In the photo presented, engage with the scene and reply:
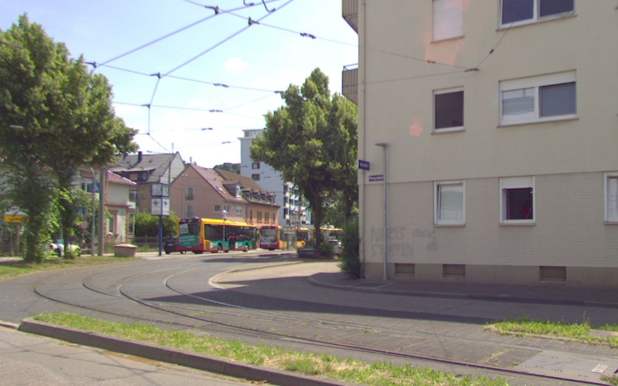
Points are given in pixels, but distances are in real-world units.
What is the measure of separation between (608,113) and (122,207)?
56.5 meters

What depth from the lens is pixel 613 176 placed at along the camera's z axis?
1471cm

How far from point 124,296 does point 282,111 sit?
32.3 metres

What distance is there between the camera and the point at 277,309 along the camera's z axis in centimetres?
1194

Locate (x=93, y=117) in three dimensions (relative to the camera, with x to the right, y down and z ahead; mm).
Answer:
(-10949, -3795, 30522)

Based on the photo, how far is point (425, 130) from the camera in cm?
1821

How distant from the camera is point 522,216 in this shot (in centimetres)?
2064

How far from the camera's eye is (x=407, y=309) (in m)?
12.3

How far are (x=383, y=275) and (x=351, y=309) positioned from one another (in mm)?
6084

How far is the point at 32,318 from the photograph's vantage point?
451 inches

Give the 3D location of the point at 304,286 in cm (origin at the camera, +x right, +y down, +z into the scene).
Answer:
(-12, 343, 2095)

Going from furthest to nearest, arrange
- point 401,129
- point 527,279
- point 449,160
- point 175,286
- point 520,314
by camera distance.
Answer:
point 175,286
point 401,129
point 449,160
point 527,279
point 520,314

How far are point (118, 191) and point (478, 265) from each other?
5282 cm

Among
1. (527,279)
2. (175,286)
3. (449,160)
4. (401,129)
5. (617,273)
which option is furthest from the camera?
(175,286)

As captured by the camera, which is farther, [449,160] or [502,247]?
[449,160]

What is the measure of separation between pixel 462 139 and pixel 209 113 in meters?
8.39

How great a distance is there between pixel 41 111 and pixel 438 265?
65.3ft

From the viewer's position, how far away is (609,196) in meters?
14.8

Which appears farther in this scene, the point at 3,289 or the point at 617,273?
the point at 3,289

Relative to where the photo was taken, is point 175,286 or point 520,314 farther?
point 175,286

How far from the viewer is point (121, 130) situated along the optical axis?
1461 inches

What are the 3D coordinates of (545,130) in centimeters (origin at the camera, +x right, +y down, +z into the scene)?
(706, -182, 1584)

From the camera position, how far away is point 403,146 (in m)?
18.7
